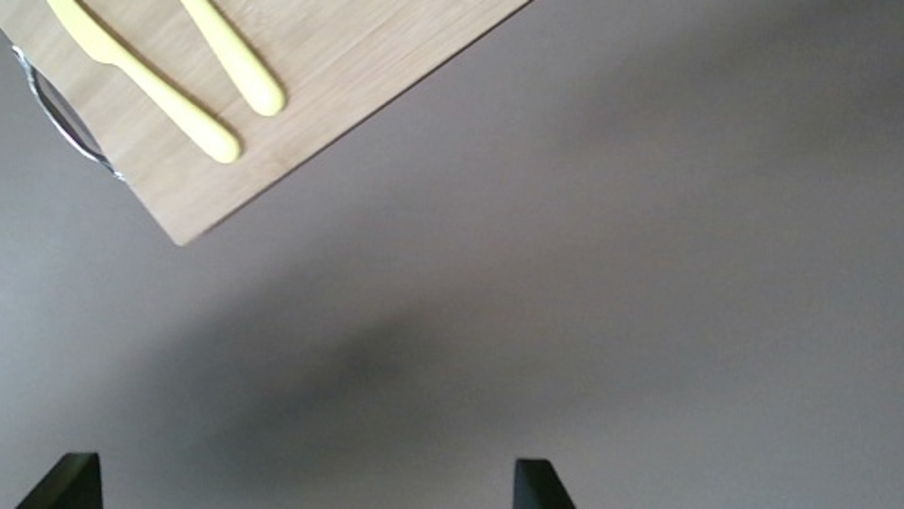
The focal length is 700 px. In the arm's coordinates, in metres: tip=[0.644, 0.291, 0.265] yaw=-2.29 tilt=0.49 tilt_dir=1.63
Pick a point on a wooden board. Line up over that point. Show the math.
Wooden board: at (345, 40)
Spot straight below the gripper: (504, 124)
Gap right in the image ≈ -0.089 m
Gap up in the image ≈ 0.043 m
Image right, in the arm's axes = (cos(yaw), sin(yaw)) = (cos(-2.29), sin(-2.29)) = (-0.659, -0.752)
Image up, in the arm's axes = (-sin(yaw), cos(yaw)) = (0.752, -0.659)
Move = gap right · image right + gap up · image up = -0.089 · (-0.659, -0.752) + 0.043 · (0.752, -0.659) = (0.091, 0.039) m
Goal = tip + move = (0.644, 0.291) + (0.091, 0.039) = (0.735, 0.330) m
Distance to move = √(0.091² + 0.039²) = 0.099 m
Lined up to begin with (within 0.02 m)? 0.099 ≥ 0.02, so no
